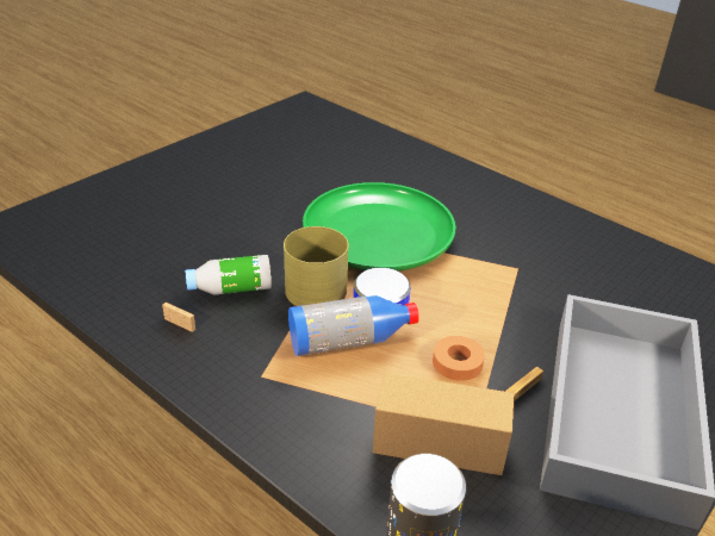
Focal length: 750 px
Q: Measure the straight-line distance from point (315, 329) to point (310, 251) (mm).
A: approximately 198 mm
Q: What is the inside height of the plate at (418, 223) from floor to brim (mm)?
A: approximately 25 mm
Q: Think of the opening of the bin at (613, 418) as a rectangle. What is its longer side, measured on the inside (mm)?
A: approximately 292 mm
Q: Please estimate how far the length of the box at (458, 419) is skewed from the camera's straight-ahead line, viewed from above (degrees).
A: approximately 80°
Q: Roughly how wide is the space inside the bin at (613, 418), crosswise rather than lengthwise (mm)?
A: approximately 162 mm
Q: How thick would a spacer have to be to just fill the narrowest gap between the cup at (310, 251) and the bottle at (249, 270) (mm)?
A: approximately 21 mm
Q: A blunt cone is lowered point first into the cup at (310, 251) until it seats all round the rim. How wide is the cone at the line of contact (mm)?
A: approximately 92 mm
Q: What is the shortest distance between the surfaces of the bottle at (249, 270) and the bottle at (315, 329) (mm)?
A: approximately 92 mm
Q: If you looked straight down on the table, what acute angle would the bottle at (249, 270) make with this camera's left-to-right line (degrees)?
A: approximately 12°
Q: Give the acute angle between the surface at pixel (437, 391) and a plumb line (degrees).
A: approximately 90°
